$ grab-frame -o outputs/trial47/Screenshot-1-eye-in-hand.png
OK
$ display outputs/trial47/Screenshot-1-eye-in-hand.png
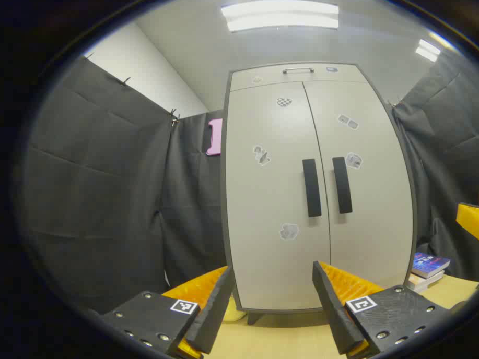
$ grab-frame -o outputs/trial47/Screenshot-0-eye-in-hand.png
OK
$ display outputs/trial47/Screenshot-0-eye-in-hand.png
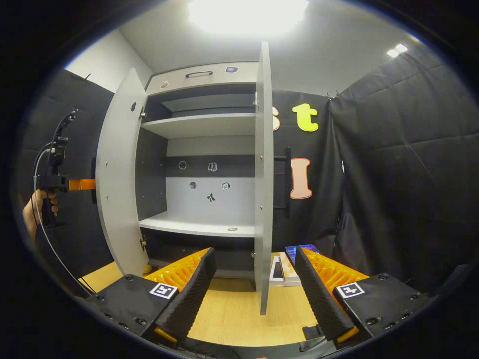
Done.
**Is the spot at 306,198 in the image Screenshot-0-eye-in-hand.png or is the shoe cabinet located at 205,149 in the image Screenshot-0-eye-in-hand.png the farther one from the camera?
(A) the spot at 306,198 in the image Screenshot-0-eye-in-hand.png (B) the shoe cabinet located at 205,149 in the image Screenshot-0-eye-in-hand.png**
(A)

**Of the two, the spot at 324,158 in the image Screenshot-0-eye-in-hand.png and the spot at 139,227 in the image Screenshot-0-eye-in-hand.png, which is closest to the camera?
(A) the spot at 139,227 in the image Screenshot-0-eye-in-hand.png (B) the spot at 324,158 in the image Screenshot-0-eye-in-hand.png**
(A)

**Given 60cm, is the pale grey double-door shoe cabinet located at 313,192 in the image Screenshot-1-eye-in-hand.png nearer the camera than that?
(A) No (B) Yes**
(B)

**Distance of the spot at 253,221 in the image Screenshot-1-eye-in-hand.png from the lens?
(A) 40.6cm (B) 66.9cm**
(A)

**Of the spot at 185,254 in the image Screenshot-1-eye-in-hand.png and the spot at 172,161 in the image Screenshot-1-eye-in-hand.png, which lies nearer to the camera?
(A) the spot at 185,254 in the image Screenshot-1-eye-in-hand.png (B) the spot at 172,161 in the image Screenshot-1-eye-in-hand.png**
(A)

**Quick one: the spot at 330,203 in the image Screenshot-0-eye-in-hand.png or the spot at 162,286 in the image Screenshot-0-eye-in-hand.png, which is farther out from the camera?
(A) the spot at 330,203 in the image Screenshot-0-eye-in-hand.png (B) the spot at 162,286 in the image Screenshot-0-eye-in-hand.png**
(A)

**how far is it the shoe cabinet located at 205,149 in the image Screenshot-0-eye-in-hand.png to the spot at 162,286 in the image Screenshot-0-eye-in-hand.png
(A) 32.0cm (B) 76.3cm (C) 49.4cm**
(B)

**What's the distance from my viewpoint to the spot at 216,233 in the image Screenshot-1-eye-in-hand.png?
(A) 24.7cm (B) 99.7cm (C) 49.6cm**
(B)

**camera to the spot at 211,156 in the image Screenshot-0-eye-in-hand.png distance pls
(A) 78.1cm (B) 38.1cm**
(A)

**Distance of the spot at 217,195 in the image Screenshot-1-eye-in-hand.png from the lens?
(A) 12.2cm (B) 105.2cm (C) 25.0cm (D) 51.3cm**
(B)

